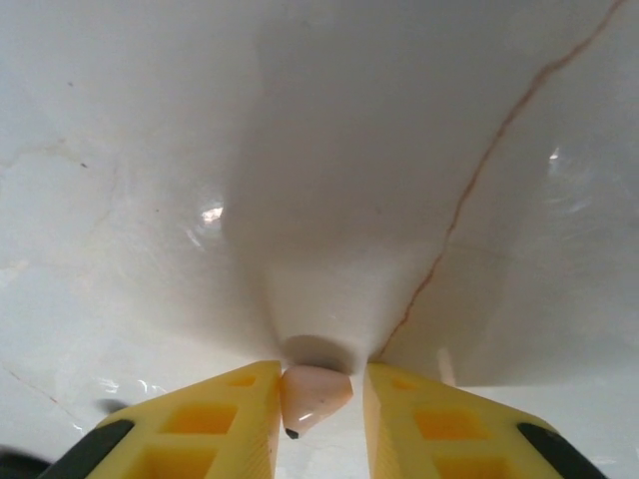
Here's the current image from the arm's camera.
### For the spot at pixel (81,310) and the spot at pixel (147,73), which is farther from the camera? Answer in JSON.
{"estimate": "spot at pixel (81,310)"}

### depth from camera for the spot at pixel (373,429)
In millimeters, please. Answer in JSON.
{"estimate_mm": 80}

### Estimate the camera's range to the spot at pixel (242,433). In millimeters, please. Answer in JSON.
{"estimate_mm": 60}

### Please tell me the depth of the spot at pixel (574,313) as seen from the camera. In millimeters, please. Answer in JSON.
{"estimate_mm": 70}

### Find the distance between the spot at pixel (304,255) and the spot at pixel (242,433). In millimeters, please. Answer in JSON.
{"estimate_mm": 31}

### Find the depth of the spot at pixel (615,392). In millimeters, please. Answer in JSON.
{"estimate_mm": 83}

